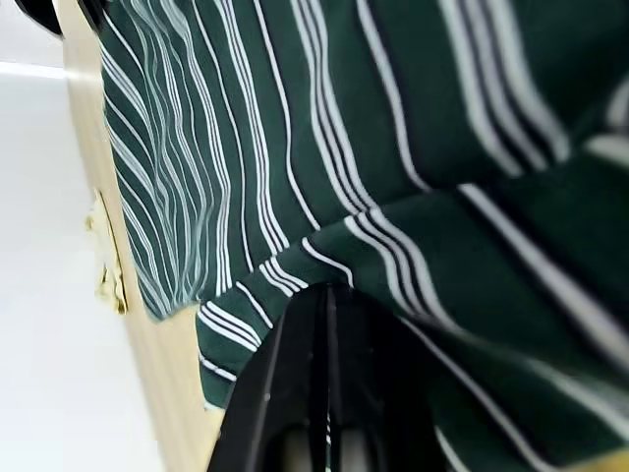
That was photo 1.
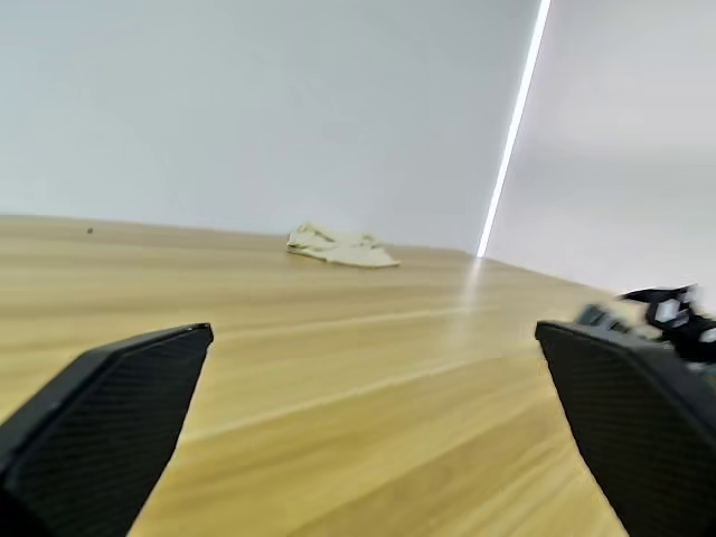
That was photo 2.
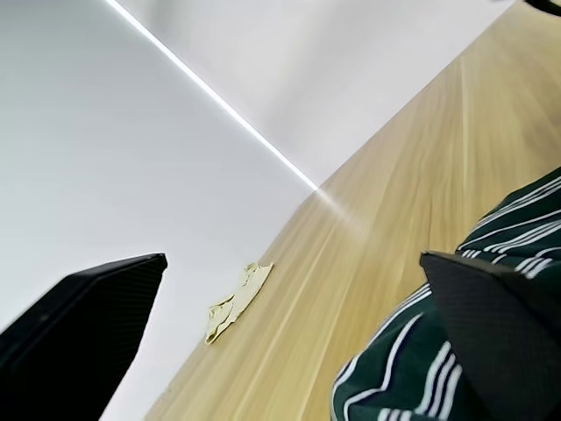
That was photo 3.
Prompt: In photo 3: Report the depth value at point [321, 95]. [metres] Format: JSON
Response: {"result_m": 0.801}

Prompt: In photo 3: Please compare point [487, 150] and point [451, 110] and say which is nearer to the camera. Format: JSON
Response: {"result": "point [487, 150]"}

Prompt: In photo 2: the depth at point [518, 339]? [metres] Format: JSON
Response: {"result_m": 0.400}

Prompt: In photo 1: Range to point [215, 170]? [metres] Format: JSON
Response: {"result_m": 0.144}

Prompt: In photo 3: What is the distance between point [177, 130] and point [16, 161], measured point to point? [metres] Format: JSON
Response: {"result_m": 0.392}

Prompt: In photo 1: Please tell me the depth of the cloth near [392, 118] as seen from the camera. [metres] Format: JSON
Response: {"result_m": 0.079}

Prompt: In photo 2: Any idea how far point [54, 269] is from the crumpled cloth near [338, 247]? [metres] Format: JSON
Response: {"result_m": 0.434}

